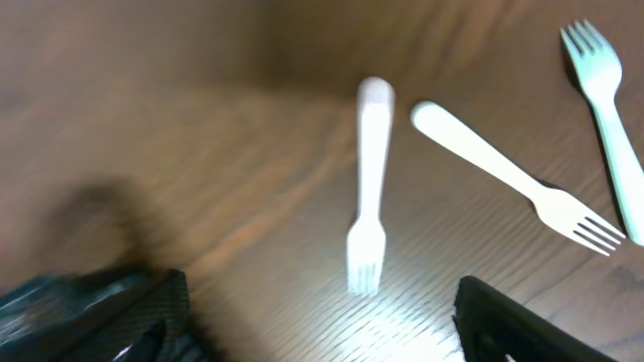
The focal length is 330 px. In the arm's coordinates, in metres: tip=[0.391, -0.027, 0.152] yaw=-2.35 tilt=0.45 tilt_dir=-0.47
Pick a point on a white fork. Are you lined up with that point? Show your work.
White fork: pixel (365, 237)
Where the gripper would land: (350, 224)
Offset right in the picture ≈ 0.012 m
Offset up in the picture ≈ -0.009 m
Picture right, in the arm's axes = (cos(yaw), sin(yaw)) = (cos(-2.35), sin(-2.35)) = (-0.703, -0.711)
Picture up, in the arm's axes = (-sin(yaw), cos(yaw)) = (0.711, -0.703)
Move = offset right × picture right + offset up × picture up = 0.012 × (-0.703, -0.711) + (-0.009) × (0.711, -0.703) = (-0.015, -0.002) m
New position = tip + move = (0.391, -0.027) + (-0.015, -0.002) = (0.376, -0.029) m
Length of the move = √((-0.015)² + (-0.002)²) = 0.015 m
Lined up (within 0.02 m)? 0.015 < 0.02, so yes
